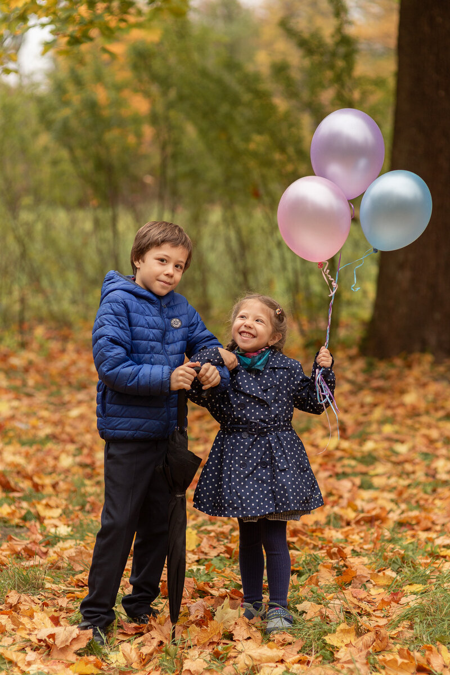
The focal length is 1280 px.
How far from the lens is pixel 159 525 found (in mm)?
5832

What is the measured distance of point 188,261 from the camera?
5891 millimetres

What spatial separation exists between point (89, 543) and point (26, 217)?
494 inches

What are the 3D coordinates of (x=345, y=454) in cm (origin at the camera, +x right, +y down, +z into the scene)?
(105, 102, 1113)

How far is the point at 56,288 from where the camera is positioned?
22.1 meters

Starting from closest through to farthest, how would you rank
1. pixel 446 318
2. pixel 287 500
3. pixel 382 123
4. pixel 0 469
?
1. pixel 287 500
2. pixel 0 469
3. pixel 446 318
4. pixel 382 123

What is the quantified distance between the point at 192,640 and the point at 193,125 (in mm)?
14252

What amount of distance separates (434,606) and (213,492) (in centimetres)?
108

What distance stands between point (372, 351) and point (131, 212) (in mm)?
7681

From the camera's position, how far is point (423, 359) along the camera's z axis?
14.8 m

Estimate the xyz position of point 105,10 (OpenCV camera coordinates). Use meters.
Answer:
(-1.08, -2.95, 11.56)

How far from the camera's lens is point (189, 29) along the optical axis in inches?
738

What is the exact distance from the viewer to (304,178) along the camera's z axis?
19.5 ft

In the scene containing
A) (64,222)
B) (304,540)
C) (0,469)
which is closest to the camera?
(304,540)

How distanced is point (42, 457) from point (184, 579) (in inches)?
225

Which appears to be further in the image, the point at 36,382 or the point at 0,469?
the point at 36,382

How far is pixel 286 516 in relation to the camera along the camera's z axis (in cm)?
555

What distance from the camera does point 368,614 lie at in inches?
226

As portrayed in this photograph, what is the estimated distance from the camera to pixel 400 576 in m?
6.50

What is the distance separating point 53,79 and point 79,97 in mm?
531

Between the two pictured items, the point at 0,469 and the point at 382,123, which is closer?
the point at 0,469

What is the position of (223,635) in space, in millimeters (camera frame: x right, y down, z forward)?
(-8, 1282, 5492)

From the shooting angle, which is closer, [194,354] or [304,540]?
[194,354]
